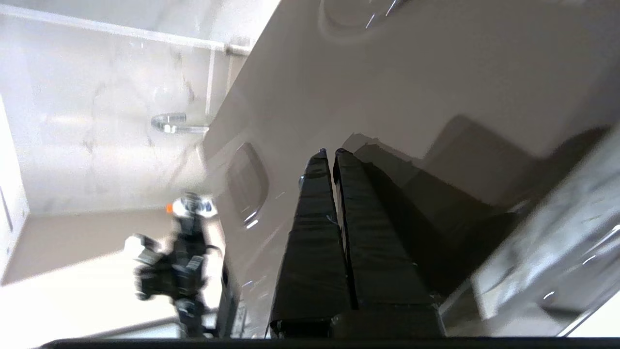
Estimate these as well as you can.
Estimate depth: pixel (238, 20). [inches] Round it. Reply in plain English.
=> The range from the camera to pixel (238, 20) is 24in.
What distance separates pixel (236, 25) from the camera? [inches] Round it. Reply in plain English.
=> The distance between the lens and pixel (236, 25) is 24in.
